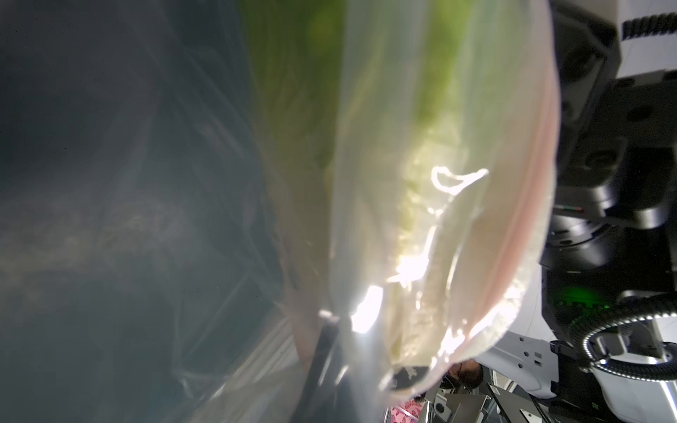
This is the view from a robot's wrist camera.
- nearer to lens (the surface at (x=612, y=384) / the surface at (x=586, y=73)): The surface at (x=586, y=73).
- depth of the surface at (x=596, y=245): 15 centimeters.
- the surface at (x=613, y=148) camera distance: 7 centimeters.
